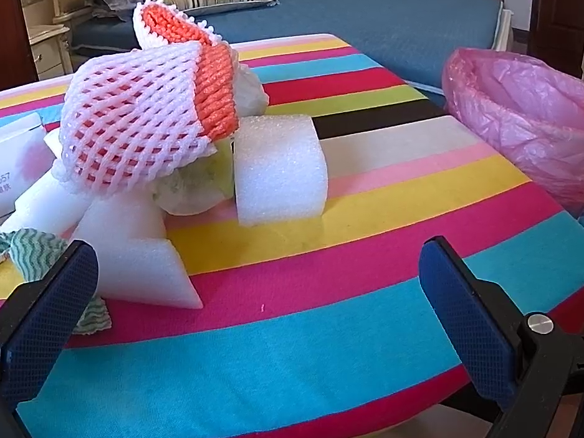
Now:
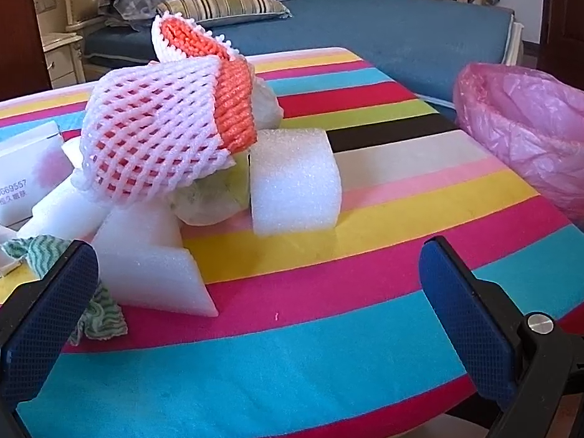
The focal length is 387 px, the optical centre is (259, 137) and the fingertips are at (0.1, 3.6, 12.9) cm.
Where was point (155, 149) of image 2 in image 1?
[134, 138]
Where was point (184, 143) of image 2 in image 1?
[163, 131]
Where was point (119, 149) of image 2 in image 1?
[98, 138]
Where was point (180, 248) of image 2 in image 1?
[163, 240]
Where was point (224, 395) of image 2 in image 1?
[209, 391]
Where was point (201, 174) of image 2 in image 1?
[181, 163]
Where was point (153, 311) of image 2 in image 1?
[136, 305]
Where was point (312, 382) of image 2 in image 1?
[299, 377]
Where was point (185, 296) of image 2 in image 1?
[169, 288]
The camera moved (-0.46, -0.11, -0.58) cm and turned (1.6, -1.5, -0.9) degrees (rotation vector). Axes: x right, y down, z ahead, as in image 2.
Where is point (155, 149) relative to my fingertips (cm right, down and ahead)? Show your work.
Match in image 1: (134, 138)
Lens distortion: too large to triangulate
Depth by eye: about 20.3 cm
Right of the camera: about -5.6 cm
Down from the camera: about 0.7 cm
Offset = (right, down, depth) - fingertips = (-5.6, 0.7, 20.3) - (0.1, 3.6, 12.9) = (-5.7, -2.9, 7.4) cm
Between the fingers? no
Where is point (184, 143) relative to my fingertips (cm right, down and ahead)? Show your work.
Match in image 1: (163, 131)
Lens distortion: too large to triangulate
Depth by eye: about 20.2 cm
Right of the camera = (x - centre x) * depth / focal length = (184 - 259) * 20.2 / 387 = -3.9 cm
Down from the camera = (y - centre y) * depth / focal length = (143 - 137) * 20.2 / 387 = 0.3 cm
Offset = (right, down, depth) - fingertips = (-3.9, 0.3, 20.2) - (0.1, 3.6, 12.9) = (-4.0, -3.3, 7.3) cm
Between the fingers? no
